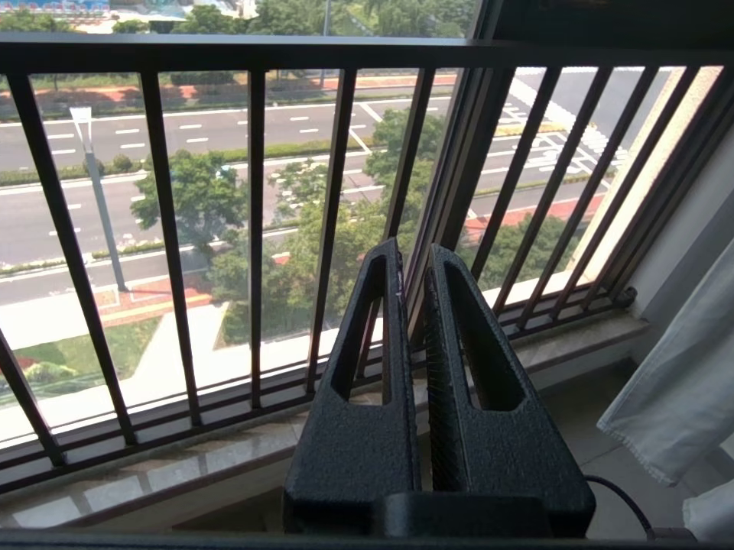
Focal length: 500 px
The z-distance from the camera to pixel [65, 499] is 39 in.
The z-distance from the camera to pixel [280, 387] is 46 in.
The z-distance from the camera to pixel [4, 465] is 37 in.
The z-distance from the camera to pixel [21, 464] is 38 in.
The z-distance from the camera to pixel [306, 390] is 46 in.
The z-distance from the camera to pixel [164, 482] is 41 in.
